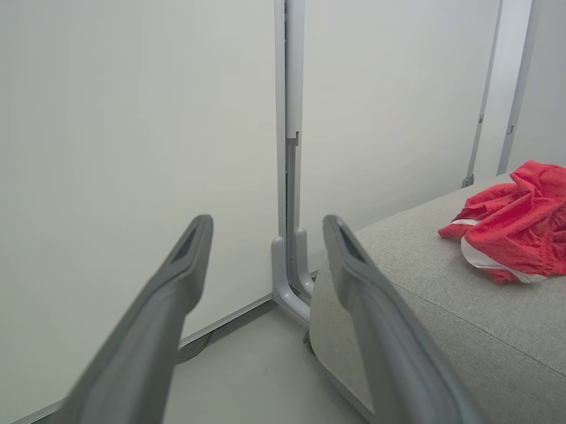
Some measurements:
### What is the range offset of the spot at <533, 47> behind the spot at <276, 176>?
15.1 in

### Please determine whether the spot at <383, 85> is closer to the camera than the spot at <191, 207>. (Y/N)
N

### Find the distance between the spot at <533, 47> and the spot at <276, 176>.
47.4 in

### Along the viewing direction, how far away is the spot at <249, 65>?
22.1 in

### Give me the depth of the spot at <552, 149>.
43.7 in

### Can you tell how far the spot at <422, 187> is from the camera?
46.5 in

### How far is the spot at <249, 65> away from the spot at <191, 207>?
12.1 in

